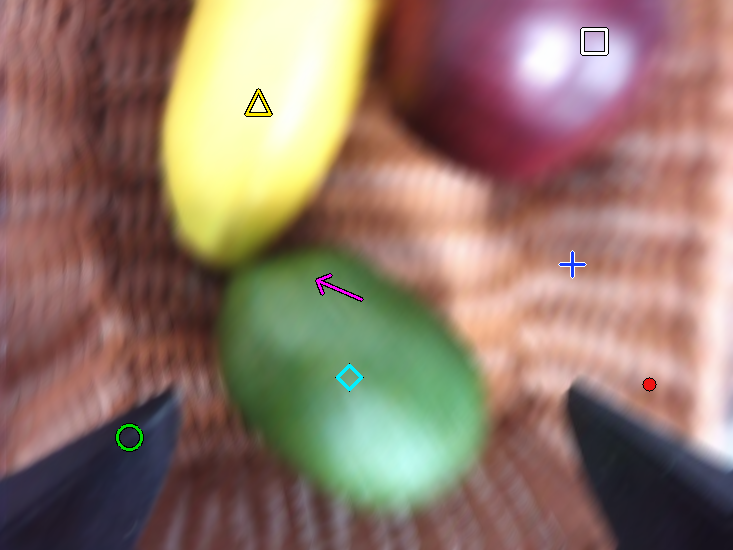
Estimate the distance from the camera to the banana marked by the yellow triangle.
0.114 m
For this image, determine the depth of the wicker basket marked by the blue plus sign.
0.168 m
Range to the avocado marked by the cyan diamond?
0.118 m
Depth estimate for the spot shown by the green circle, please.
0.101 m
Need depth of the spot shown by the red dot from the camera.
0.152 m
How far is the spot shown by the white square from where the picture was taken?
0.106 m
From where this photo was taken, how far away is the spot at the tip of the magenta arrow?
0.125 m
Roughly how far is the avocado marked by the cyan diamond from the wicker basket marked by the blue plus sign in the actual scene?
0.089 m
